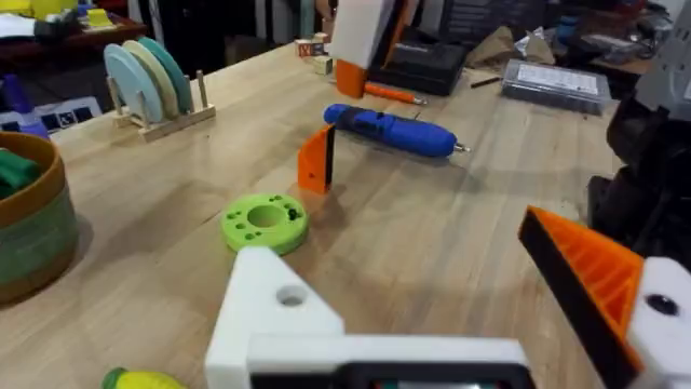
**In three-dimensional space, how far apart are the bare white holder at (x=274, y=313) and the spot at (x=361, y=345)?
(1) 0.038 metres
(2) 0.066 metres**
(1)

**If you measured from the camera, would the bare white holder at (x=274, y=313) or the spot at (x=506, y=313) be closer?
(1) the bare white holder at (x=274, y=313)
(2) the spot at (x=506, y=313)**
(1)

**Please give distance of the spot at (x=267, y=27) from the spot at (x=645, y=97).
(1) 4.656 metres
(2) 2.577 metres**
(2)

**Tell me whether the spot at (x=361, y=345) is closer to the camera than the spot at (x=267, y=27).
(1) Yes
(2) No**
(1)

